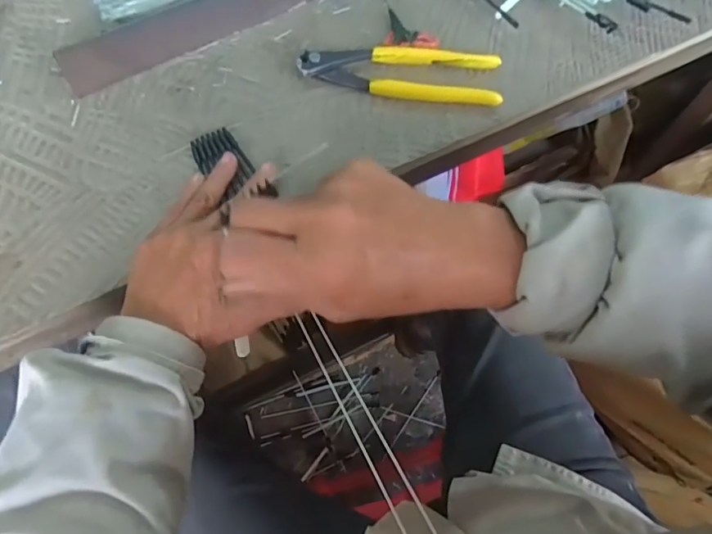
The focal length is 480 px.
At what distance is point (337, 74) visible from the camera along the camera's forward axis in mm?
397

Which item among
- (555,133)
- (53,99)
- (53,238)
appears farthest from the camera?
(555,133)

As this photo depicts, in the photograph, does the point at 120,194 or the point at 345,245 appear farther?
the point at 120,194

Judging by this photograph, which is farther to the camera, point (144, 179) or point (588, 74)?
point (588, 74)

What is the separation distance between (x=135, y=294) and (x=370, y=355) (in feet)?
2.859

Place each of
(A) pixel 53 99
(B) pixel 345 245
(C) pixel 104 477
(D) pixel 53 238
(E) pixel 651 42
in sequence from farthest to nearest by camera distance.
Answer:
(E) pixel 651 42, (A) pixel 53 99, (D) pixel 53 238, (C) pixel 104 477, (B) pixel 345 245

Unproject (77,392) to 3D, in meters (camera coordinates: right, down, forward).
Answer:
(-0.139, 0.063, 0.241)

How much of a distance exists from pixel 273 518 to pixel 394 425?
0.650m

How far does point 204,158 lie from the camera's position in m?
0.365

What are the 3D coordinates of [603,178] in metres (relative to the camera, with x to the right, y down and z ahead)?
(0.562, -0.200, 1.094)

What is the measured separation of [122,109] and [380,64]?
0.214 m

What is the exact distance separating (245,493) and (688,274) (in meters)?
0.393

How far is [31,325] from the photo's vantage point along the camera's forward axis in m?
0.316

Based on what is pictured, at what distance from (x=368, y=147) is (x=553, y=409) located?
12.73 inches

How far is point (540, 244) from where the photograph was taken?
218mm

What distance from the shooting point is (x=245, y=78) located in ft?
1.318

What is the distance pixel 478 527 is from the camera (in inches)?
13.80

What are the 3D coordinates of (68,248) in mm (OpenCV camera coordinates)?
(-200, -13, 336)

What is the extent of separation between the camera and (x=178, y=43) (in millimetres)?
409

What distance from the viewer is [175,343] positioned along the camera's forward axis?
275 mm

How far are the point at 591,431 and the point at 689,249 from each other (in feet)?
1.096

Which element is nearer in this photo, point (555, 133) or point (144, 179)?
point (144, 179)

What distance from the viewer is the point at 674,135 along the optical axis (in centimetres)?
87.2
